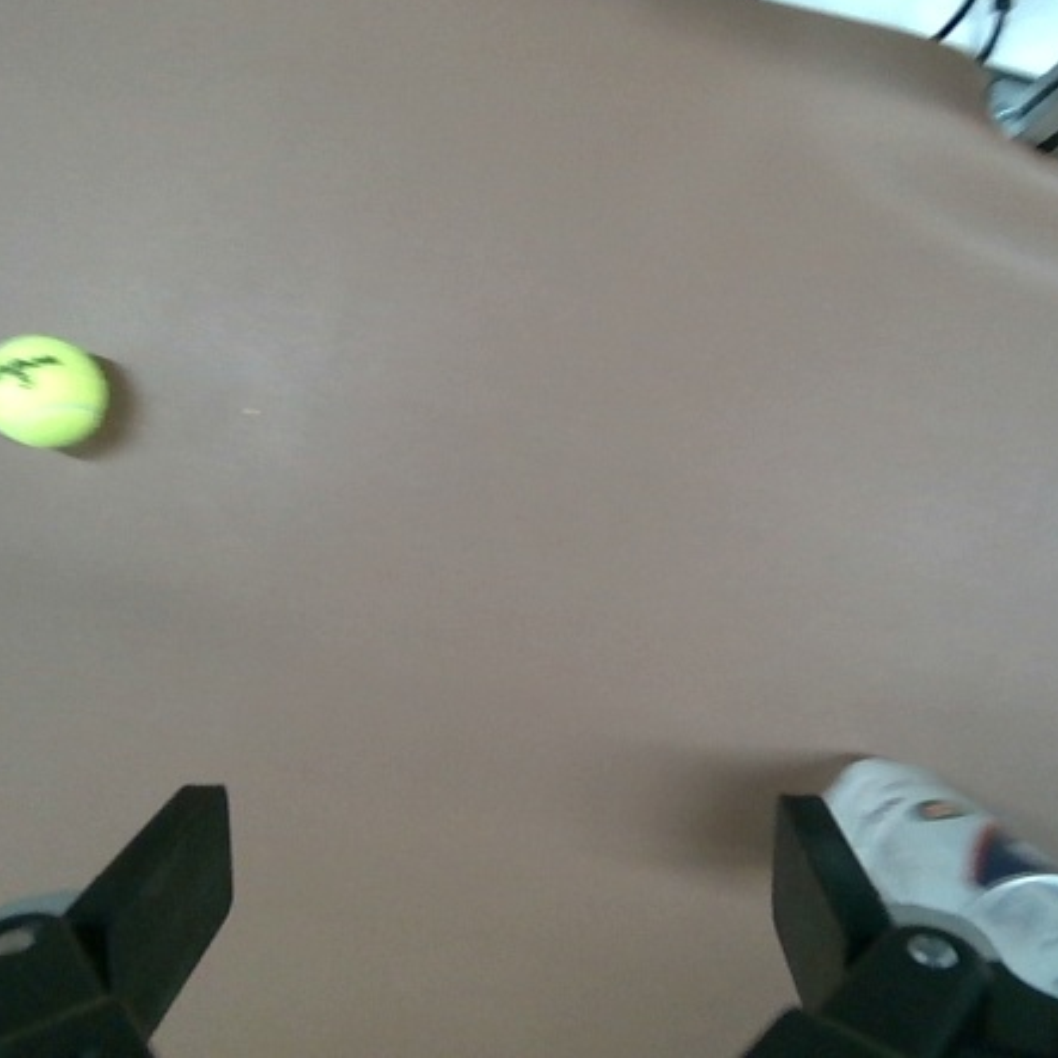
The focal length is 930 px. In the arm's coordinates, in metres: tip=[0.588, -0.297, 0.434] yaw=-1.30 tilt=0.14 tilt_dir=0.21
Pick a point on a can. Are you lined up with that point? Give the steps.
Can: pixel (939, 856)
Spot straight below the gripper: (543, 626)
Error right in the image ≈ 0.201 m
Error up in the image ≈ -0.108 m
Image right, in the arm's axes = (cos(yaw), sin(yaw)) = (cos(-1.30), sin(-1.30)) = (0.267, -0.964)
Image up, in the arm's axes = (-sin(yaw), cos(yaw)) = (0.964, 0.267)
Move = error right × image right + error up × image up = 0.201 × (0.267, -0.964) + (-0.108) × (0.964, 0.267) = (-0.050, -0.223) m
Target = tip + move = (0.588, -0.297) + (-0.050, -0.223) = (0.538, -0.520) m
Length of the move = √((-0.050)² + (-0.223)²) = 0.229 m
Lined up (within 0.02 m)? 0.229 ≥ 0.02, so no
